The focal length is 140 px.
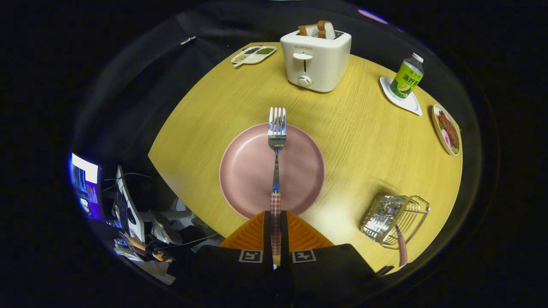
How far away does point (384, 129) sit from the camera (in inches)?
9.55

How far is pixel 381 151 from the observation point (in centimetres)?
23.3

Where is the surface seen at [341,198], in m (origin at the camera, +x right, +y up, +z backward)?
(0.115, -0.081, -0.230)

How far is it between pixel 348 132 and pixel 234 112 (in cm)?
27.1

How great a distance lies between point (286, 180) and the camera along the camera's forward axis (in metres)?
0.252

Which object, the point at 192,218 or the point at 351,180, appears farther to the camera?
the point at 192,218

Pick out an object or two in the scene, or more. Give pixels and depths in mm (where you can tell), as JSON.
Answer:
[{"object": "white toaster", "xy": [316, 60], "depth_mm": 190}, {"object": "checked handle", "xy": [401, 247]}, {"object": "pink plate", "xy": [257, 171], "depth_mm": 265}, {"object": "white coaster", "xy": [406, 102]}, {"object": "fork", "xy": [276, 145]}, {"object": "yellow wooden counter", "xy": [351, 141], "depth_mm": 252}]

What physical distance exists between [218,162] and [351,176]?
0.910ft

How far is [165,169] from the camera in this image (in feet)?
1.074

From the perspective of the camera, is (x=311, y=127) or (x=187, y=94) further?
(x=187, y=94)

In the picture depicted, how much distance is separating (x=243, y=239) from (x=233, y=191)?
18.1 centimetres

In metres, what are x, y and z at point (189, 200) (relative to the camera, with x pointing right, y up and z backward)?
(-0.222, -0.117, -0.289)

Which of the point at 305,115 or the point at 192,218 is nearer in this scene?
the point at 305,115

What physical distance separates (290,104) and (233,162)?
19.4cm

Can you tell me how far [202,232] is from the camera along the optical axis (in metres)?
0.889

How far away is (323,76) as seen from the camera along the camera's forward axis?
0.230 m

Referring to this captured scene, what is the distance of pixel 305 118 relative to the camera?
28.3cm

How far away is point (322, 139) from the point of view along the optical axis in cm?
26.4
